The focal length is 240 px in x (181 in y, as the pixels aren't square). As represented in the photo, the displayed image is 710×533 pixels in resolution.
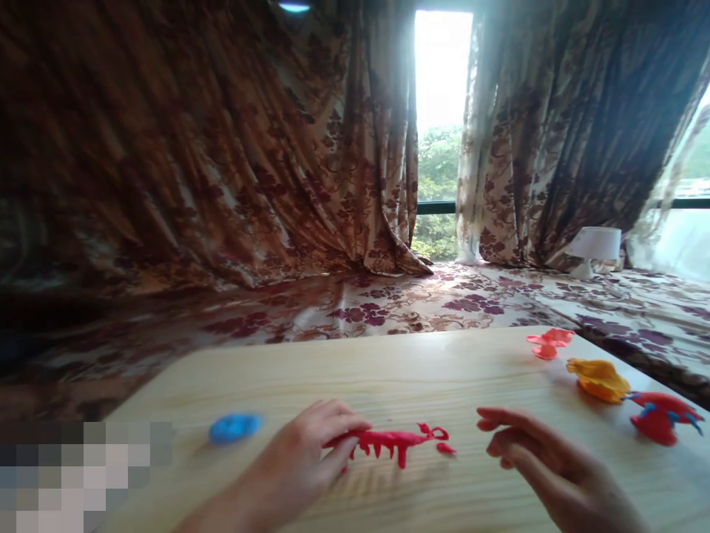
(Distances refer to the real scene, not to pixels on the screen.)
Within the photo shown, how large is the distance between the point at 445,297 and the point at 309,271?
843 millimetres

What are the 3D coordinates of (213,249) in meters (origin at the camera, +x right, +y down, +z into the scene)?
(-0.743, -0.121, 1.362)

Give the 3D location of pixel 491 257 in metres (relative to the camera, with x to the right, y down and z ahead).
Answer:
(0.876, -0.075, 1.424)

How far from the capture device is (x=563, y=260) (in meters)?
1.216

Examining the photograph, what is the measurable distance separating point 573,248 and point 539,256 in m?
0.419

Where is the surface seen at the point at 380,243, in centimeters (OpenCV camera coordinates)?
(15.2, -17.4, 135.2)

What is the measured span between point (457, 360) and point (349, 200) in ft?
4.074

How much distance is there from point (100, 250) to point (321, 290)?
115.1cm

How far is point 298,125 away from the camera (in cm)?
117.1

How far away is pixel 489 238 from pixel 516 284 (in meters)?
0.478

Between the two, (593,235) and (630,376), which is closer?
(630,376)

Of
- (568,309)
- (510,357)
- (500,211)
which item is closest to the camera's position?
(510,357)

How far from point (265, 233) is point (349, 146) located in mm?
769

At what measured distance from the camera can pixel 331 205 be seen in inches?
54.42

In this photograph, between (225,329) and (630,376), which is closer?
(630,376)

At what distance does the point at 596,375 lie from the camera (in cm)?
28.3

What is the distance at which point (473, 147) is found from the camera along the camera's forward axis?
125.8 cm

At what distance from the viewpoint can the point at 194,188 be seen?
1282mm

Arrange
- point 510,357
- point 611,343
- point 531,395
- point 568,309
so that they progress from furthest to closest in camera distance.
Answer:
1. point 568,309
2. point 611,343
3. point 510,357
4. point 531,395

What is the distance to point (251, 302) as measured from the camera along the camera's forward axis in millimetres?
1119

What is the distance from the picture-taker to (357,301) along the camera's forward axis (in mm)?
1033

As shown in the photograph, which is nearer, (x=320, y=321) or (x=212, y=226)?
(x=320, y=321)

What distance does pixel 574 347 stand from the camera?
385mm
